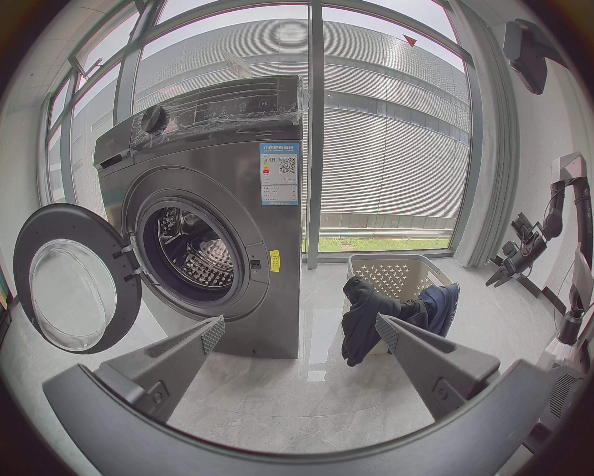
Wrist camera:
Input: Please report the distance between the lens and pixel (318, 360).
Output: 542 millimeters
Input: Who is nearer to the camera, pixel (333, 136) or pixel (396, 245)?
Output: Pixel (333, 136)
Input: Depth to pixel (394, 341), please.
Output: 73 millimeters
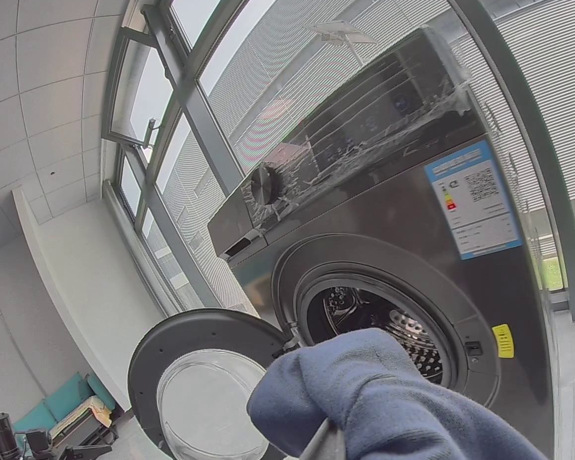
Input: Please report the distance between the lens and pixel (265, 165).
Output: 406 millimeters
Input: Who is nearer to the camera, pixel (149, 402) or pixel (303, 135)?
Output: Pixel (303, 135)
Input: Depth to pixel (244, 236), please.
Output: 506 millimeters
